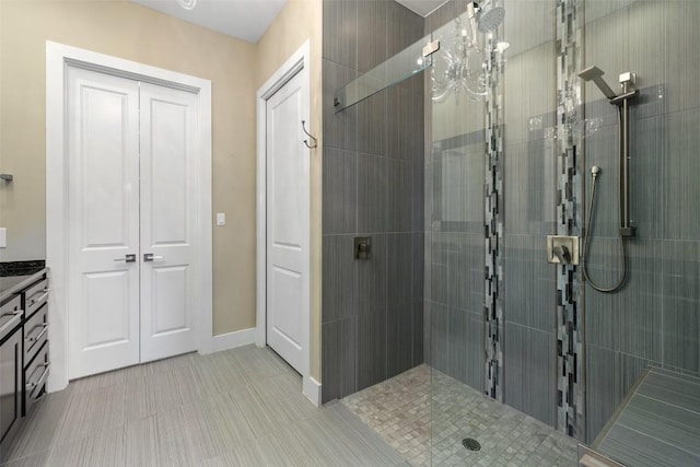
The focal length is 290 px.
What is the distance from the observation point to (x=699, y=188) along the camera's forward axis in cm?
123

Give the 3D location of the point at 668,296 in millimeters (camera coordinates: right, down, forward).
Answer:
(1432, 285, 1323)

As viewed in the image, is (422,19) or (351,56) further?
(422,19)

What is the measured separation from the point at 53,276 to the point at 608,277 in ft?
11.2

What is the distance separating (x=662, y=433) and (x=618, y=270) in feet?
2.76

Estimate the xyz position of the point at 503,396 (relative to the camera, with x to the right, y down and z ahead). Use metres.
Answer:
(0.95, 1.01, 1.82)

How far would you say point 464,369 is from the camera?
1973 mm

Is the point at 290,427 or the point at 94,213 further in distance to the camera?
the point at 94,213

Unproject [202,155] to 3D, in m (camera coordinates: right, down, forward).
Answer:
(-1.32, -0.69, 2.63)

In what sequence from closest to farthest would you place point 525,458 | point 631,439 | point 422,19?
point 631,439 → point 525,458 → point 422,19

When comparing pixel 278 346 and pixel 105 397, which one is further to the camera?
pixel 278 346

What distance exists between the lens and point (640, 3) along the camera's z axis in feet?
4.46

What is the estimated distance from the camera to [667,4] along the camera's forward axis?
4.25 ft

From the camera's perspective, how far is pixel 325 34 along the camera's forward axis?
1.93 metres

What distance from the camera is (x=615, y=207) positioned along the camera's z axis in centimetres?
143

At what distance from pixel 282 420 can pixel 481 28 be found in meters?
2.61

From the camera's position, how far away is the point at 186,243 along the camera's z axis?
264cm

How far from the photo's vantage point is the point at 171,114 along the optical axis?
8.38 feet

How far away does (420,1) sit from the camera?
2.35 m

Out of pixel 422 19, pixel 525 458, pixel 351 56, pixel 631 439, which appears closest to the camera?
pixel 631 439

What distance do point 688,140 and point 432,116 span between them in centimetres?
138

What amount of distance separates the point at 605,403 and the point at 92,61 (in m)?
3.89

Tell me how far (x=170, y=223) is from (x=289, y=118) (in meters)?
1.37
